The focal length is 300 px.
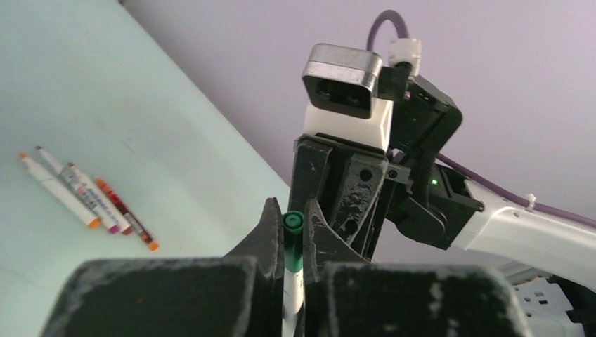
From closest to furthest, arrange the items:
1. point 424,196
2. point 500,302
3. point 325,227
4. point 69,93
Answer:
1. point 500,302
2. point 325,227
3. point 424,196
4. point 69,93

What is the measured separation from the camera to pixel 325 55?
0.548 ft

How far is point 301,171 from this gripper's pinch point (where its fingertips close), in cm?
4.6

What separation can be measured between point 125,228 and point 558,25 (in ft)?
2.338

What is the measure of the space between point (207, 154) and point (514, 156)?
592mm

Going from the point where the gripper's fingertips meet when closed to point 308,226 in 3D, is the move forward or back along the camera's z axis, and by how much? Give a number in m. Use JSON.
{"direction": "back", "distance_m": 0.044}

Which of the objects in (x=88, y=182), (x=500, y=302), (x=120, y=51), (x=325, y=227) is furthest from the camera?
(x=120, y=51)

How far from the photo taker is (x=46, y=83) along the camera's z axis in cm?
39.8

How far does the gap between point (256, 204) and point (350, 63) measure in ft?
1.443

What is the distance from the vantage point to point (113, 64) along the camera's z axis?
1.641ft

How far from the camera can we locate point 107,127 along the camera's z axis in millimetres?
428

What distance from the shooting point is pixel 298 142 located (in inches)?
7.65

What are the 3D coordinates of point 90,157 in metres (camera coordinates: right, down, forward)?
(-0.271, -0.015, 0.387)

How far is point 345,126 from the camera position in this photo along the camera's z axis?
19.1cm

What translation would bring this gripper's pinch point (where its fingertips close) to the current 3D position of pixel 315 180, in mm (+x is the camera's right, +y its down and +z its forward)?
(12, -10, 42)

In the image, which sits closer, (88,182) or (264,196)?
(88,182)

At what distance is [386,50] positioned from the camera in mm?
560

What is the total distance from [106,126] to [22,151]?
0.351ft

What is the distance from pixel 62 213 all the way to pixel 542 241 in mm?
487

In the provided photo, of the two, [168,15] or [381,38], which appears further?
[168,15]

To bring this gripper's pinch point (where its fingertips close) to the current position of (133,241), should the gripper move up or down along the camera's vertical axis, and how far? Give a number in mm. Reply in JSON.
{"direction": "down", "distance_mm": 72}

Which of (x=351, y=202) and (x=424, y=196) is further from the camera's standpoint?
(x=424, y=196)

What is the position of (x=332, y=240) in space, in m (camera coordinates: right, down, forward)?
(0.010, 0.022, 0.092)

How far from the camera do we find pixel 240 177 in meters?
0.576

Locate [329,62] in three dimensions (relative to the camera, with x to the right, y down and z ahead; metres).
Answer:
(0.016, -0.059, 0.165)

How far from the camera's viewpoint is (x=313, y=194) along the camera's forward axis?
19.4cm

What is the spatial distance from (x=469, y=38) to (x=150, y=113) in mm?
565
